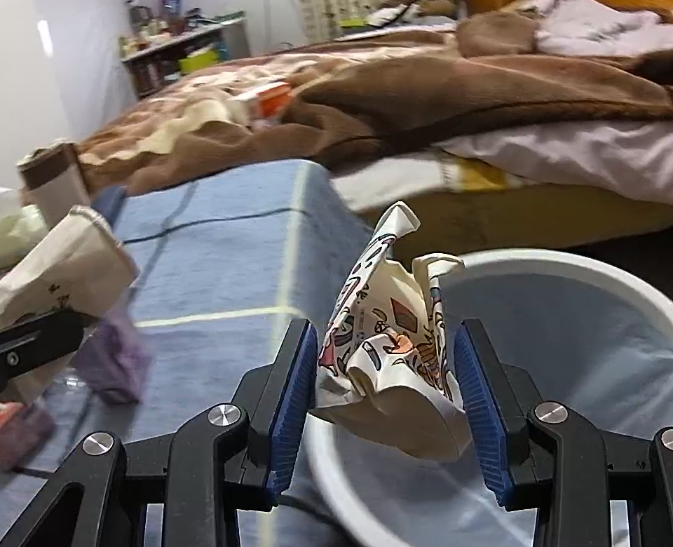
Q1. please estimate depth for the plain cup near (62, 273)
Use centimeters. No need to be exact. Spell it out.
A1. Fifteen centimetres

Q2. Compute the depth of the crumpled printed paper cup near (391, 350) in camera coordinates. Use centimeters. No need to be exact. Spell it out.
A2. Twelve centimetres

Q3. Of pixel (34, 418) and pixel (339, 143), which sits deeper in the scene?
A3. Pixel (339, 143)

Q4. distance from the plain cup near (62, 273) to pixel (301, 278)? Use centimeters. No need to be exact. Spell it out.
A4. Twenty-three centimetres

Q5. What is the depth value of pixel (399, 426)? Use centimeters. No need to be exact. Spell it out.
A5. Eleven centimetres

